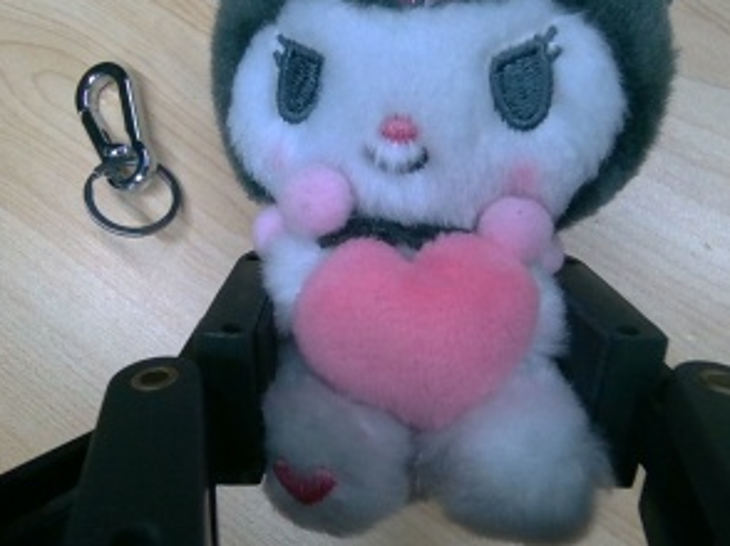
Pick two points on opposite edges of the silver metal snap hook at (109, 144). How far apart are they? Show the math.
True size ≈ 5.9 cm
Edge pixels: (80, 80), (149, 232)
Size in the image = sqrt((149 - 80)^2 + (232 - 80)^2) = 167 px
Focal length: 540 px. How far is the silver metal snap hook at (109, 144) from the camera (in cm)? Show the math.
Distance from the camera = focal length * true size / size in the image = 540 * 5.9 / 167 = 19.1 cm
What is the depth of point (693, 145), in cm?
16.6
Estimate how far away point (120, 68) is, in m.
0.18
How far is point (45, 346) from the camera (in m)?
0.19
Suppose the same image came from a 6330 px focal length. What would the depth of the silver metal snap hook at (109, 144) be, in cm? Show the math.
Distance from the camera = focal length * true size / size in the image = 6330 * 5.9 / 167 = 223.6 cm
